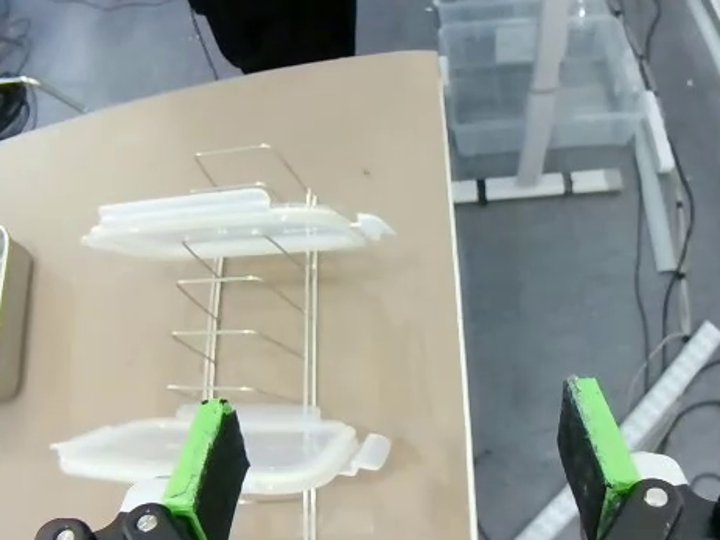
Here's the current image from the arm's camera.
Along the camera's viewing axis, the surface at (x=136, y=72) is 1.87 meters out.
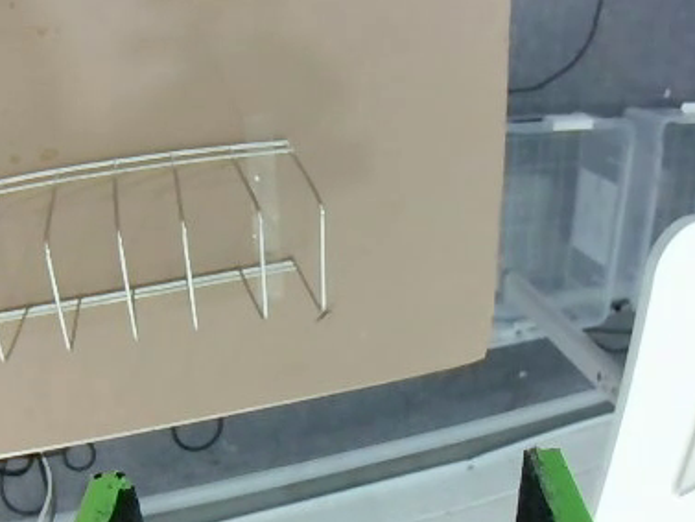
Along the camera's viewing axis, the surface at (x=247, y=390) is 0.50 meters out.
